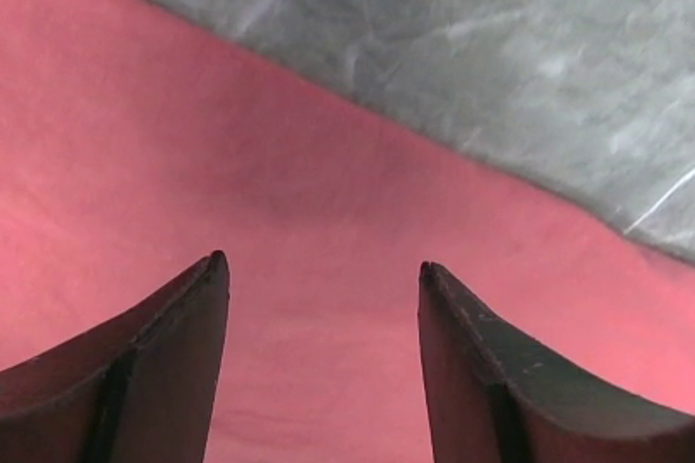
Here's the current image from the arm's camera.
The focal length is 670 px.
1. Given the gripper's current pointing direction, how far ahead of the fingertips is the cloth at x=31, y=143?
33 millimeters
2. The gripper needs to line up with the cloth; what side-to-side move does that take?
left by 74 millimeters
